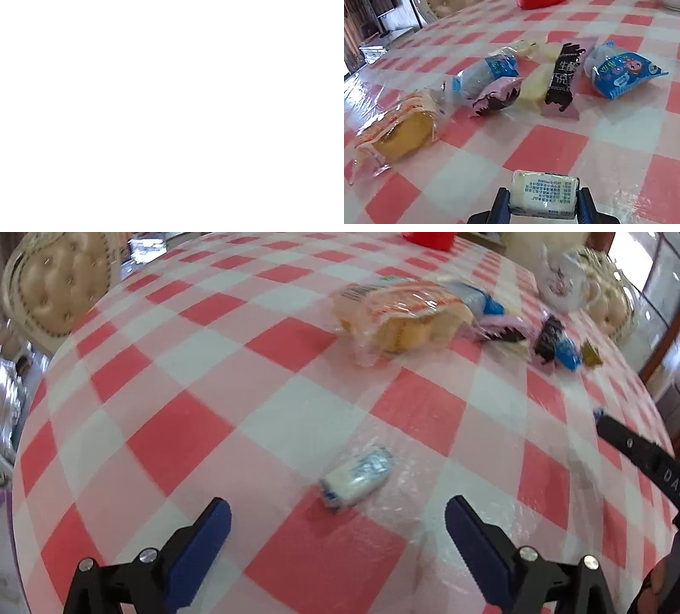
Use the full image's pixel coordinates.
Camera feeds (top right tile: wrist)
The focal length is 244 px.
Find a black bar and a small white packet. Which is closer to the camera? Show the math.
Black bar: at (562, 74), depth ≈ 21.8 cm
Small white packet: at (544, 195), depth ≈ 12.3 cm
Comparison: 12.3 < 21.8
Closer: small white packet
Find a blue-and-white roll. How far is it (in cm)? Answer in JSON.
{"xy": [483, 74], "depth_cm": 26.7}
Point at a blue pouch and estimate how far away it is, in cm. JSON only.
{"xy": [622, 72], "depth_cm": 21.5}
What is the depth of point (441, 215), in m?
0.178
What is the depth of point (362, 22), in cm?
346.2
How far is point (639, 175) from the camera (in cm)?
16.9
